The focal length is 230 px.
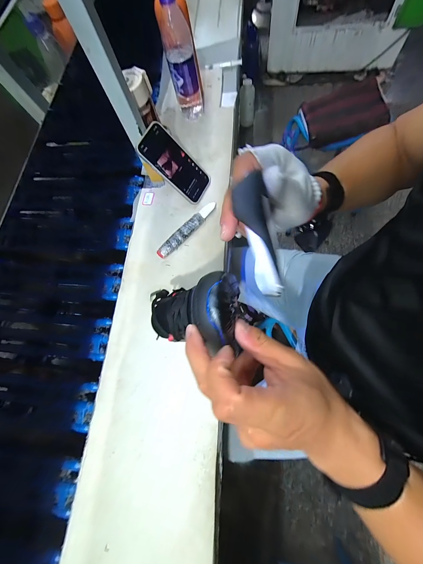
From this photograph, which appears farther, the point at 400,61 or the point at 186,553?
the point at 400,61

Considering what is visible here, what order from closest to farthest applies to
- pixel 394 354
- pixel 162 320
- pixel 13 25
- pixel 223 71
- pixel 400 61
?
1. pixel 394 354
2. pixel 162 320
3. pixel 13 25
4. pixel 223 71
5. pixel 400 61

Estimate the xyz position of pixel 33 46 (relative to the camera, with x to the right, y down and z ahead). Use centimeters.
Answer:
(-39.1, -51.7, 49.6)

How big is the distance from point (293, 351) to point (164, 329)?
17.1 cm

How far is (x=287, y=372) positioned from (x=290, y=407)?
3.7 cm

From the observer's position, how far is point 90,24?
0.29 meters

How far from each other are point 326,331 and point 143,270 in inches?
14.35

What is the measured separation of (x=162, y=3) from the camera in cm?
42.2

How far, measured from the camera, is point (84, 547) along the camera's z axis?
34.4cm

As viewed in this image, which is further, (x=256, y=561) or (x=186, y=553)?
(x=256, y=561)

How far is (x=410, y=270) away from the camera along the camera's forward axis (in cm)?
22.0

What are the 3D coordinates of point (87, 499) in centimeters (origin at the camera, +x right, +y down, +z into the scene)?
(-19.9, 34.6, 36.2)

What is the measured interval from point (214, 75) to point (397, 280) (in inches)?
29.57

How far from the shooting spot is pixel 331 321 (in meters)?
0.34

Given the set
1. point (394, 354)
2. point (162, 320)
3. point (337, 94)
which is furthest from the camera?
point (337, 94)

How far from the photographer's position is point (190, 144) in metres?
0.58

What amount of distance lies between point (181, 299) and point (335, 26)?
194.4cm

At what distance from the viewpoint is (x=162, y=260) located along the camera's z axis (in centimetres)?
48.9

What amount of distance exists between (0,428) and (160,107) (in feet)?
3.01

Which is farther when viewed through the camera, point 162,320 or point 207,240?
point 207,240

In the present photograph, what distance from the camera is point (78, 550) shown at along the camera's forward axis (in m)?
0.34

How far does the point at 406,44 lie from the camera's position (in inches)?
53.03

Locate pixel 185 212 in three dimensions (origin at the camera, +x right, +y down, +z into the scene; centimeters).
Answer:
(-6.0, -15.8, 51.7)
